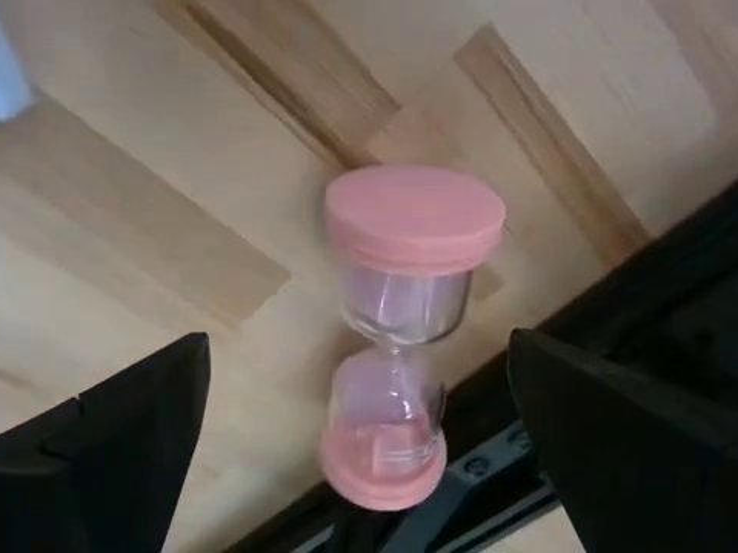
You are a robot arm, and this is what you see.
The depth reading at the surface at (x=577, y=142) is 146 millimetres.
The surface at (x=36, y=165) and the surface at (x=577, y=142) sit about 149 millimetres from each other.
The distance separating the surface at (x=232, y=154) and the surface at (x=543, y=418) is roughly 97 millimetres.
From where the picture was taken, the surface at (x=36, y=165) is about 123 millimetres away.
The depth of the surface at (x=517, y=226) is 158 millimetres.
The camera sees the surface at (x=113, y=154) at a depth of 125 millimetres.
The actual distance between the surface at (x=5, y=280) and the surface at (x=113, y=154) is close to 56 millimetres.
